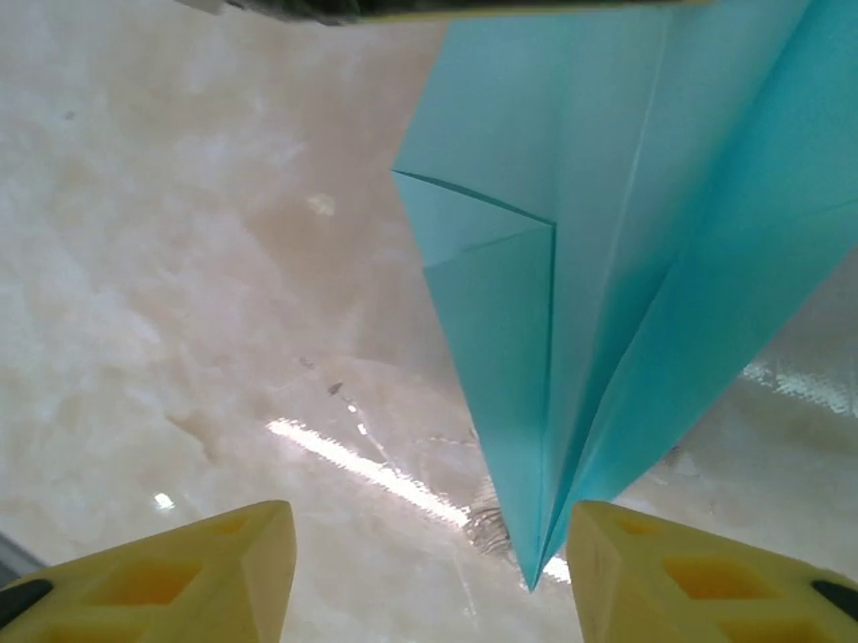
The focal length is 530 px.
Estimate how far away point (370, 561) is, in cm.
16.8
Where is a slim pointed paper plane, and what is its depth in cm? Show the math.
Position in the image: (603, 241)
Edge pixels: (436, 306), (820, 282)
Size in pixels = √((820 − 436)² + (306 − 282)²) = 385 px
Actual size ≈ 9.8 cm
Depth = focal length × actual size / size in pixels = 530 × 9.8 / 385 = 13.5 cm
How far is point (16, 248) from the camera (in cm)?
20.9
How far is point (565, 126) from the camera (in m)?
0.144
